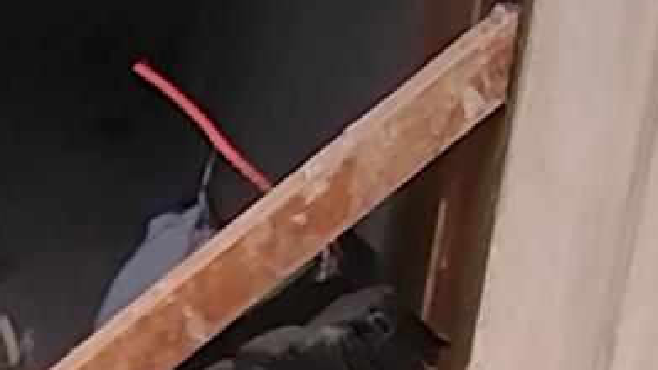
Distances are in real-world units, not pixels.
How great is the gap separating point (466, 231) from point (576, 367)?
0.195ft

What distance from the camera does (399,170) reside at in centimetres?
41.1

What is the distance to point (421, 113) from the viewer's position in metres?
0.412

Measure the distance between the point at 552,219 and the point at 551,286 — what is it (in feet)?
0.077

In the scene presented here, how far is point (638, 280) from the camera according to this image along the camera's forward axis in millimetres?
424

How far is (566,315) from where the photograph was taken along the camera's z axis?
421 mm

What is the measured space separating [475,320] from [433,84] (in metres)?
0.080

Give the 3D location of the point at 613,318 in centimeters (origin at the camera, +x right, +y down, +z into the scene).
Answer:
(9.6, 4.5, 42.5)

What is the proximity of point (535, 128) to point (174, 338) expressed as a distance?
136mm

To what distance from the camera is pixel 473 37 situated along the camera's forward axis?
16.20 inches

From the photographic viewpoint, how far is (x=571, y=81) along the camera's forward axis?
404mm

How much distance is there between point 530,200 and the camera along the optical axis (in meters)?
0.410

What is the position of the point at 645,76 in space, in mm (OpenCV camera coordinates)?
(102, -35, 413)

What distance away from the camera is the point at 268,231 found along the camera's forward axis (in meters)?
0.406

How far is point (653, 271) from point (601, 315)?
23mm

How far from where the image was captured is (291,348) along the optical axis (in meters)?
0.418

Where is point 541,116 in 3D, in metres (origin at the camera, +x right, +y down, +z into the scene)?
(0.068, -0.022, 0.405)

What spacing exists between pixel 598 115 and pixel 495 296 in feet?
0.223
